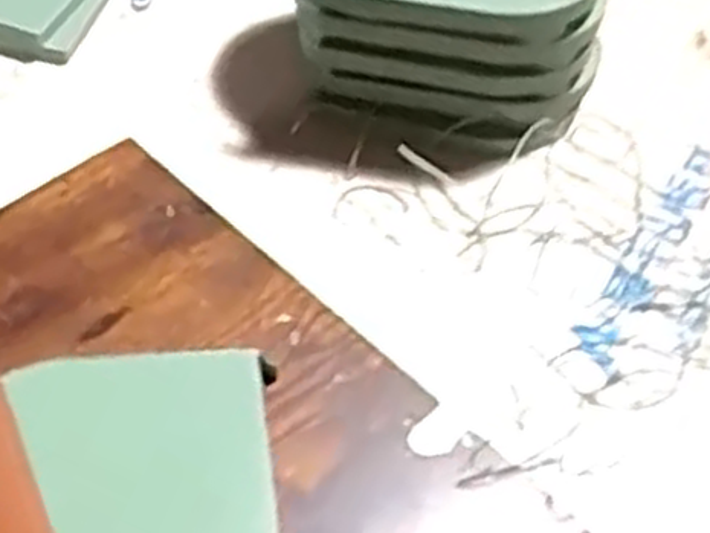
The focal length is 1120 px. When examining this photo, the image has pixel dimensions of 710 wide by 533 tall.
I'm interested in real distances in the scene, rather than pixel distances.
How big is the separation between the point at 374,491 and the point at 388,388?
0.06m

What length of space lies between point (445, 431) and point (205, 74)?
0.32 meters

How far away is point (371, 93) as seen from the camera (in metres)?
0.74

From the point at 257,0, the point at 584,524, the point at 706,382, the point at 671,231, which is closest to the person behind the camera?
the point at 584,524

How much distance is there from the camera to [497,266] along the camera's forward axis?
0.69 metres

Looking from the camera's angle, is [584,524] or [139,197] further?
[139,197]

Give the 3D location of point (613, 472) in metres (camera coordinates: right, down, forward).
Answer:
(0.133, 0.106, 0.606)

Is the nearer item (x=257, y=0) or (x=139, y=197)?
(x=139, y=197)

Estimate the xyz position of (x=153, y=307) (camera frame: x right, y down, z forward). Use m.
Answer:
(-0.117, 0.024, 0.645)

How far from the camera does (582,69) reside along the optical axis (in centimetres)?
72.7

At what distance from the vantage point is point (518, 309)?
2.196 feet

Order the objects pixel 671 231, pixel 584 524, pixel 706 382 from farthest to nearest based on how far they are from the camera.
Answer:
1. pixel 671 231
2. pixel 706 382
3. pixel 584 524

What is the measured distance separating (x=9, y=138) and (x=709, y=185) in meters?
0.47

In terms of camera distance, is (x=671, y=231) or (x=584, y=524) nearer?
(x=584, y=524)

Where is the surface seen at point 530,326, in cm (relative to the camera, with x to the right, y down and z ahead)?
(9.9, 3.3, 65.8)

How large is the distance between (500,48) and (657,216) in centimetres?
15.1

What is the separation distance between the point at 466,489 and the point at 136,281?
0.22 meters

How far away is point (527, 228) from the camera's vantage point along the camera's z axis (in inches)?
27.90

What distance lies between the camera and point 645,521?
1.933ft

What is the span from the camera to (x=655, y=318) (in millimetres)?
678

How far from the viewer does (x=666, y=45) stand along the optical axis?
0.84m

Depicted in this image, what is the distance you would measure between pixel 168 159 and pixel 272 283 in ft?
0.41

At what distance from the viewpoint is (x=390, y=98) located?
0.74 meters
